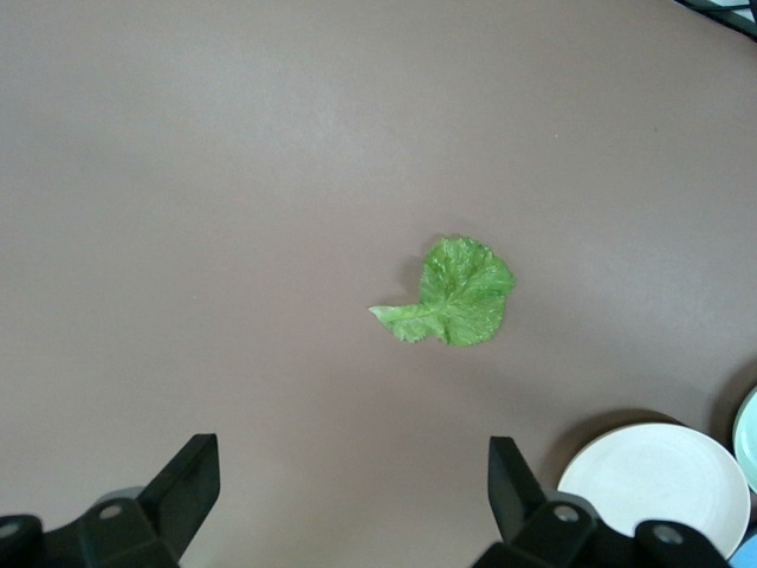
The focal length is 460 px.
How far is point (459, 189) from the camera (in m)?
0.53
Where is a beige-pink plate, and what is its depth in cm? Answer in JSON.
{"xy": [657, 485], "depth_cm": 56.2}
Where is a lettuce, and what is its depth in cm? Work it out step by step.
Location: (455, 295)
Opposite edges: (410, 342), (497, 255)
Size in pixels = sqrt((497 - 410)^2 + (342 - 255)^2) = 123 px
True size ≈ 14.7 cm
Depth = focal length * true size / size in pixels = 460 * 14.7 / 123 = 55.0 cm
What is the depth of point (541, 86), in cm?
50.3
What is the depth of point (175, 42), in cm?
52.5
